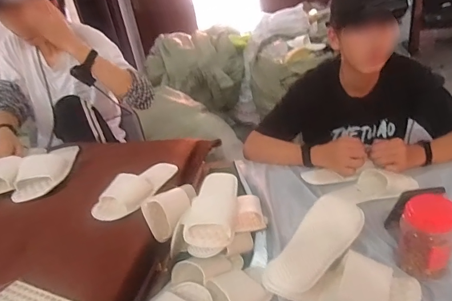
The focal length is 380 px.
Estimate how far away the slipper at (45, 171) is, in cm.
98.9
